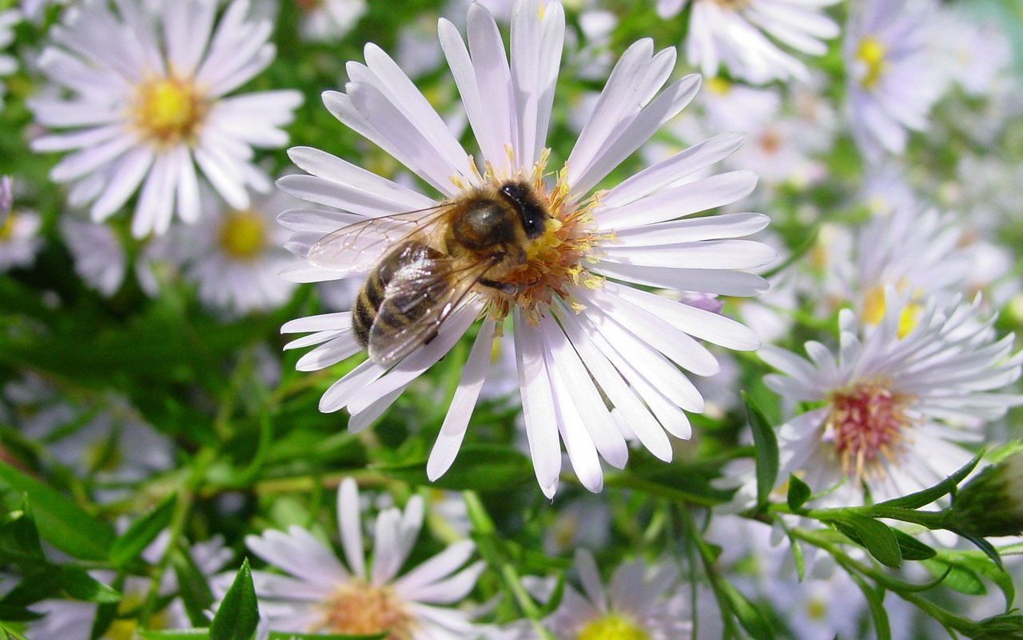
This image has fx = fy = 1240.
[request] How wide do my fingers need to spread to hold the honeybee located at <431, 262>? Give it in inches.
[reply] The honeybee located at <431, 262>: about 0.2 inches.
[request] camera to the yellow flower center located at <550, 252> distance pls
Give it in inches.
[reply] It's 2.8 inches away.
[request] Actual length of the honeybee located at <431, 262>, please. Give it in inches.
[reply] 0.5 inches.
